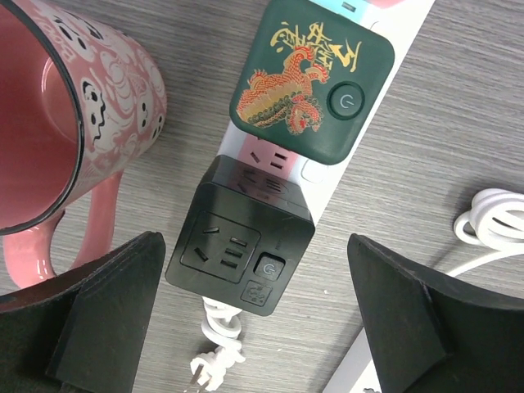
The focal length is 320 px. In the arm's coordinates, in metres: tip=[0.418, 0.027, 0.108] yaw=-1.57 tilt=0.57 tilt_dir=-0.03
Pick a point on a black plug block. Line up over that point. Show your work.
Black plug block: pixel (241, 246)
Going straight down, the gripper lands at: (255, 235)
Offset right in the picture: about -0.007 m
Offset up in the picture: about -0.005 m
Picture right, in the arm's axes = (cos(yaw), sin(yaw)) = (cos(-1.57), sin(-1.57)) = (0.001, -1.000)
Picture up, in the arm's axes = (-sin(yaw), cos(yaw)) = (1.000, 0.001)
Move = offset right * picture right + offset up * picture up = -0.007 * (0.001, -1.000) + (-0.005) * (1.000, 0.001) = (-0.005, 0.007) m
Goal = tip + move = (0.418, 0.027) + (-0.005, 0.007) = (0.413, 0.034) m
Distance to move = sqrt((-0.005)^2 + 0.007^2) = 0.009 m
Lined up to begin with (within 0.02 m)? 0.009 < 0.02, so yes
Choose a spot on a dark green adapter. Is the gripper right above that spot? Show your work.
Dark green adapter: pixel (311, 78)
Going straight down, the gripper lands at: (255, 235)
Offset right in the picture: about 0.023 m
Offset up in the picture: about 0.070 m
Picture right, in the arm's axes = (cos(yaw), sin(yaw)) = (cos(-1.57), sin(-1.57)) = (0.001, -1.000)
Picture up, in the arm's axes = (-sin(yaw), cos(yaw)) = (1.000, 0.001)
Move = offset right * picture right + offset up * picture up = 0.023 * (0.001, -1.000) + 0.070 * (1.000, 0.001) = (0.070, -0.023) m
Goal = tip + move = (0.418, 0.027) + (0.070, -0.023) = (0.488, 0.004) m
Distance to move = sqrt(0.070^2 + (-0.023)^2) = 0.074 m
Lined up (within 0.02 m)? 0.074 >= 0.02, so no
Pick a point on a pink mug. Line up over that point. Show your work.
Pink mug: pixel (106, 90)
Going straight down, the gripper lands at: (255, 235)
Offset right in the picture: about -0.058 m
Offset up in the picture: about 0.065 m
Picture right, in the arm's axes = (cos(yaw), sin(yaw)) = (cos(-1.57), sin(-1.57)) = (0.001, -1.000)
Picture up, in the arm's axes = (-sin(yaw), cos(yaw)) = (1.000, 0.001)
Move = offset right * picture right + offset up * picture up = -0.058 * (0.001, -1.000) + 0.065 * (1.000, 0.001) = (0.065, 0.058) m
Goal = tip + move = (0.418, 0.027) + (0.065, 0.058) = (0.483, 0.085) m
Distance to move = sqrt(0.065^2 + 0.058^2) = 0.087 m
Lined up to begin with (within 0.02 m)? 0.087 >= 0.02, so no
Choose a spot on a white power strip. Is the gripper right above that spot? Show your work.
White power strip: pixel (329, 191)
Going straight down, the gripper lands at: (255, 235)
Offset right in the picture: about 0.049 m
Offset up in the picture: about 0.003 m
Picture right, in the arm's axes = (cos(yaw), sin(yaw)) = (cos(-1.57), sin(-1.57)) = (0.001, -1.000)
Picture up, in the arm's axes = (-sin(yaw), cos(yaw)) = (1.000, 0.001)
Move = offset right * picture right + offset up * picture up = 0.049 * (0.001, -1.000) + 0.003 * (1.000, 0.001) = (0.003, -0.049) m
Goal = tip + move = (0.418, 0.027) + (0.003, -0.049) = (0.421, -0.022) m
Distance to move = sqrt(0.003^2 + (-0.049)^2) = 0.049 m
Lined up (within 0.02 m)? 0.049 >= 0.02, so no
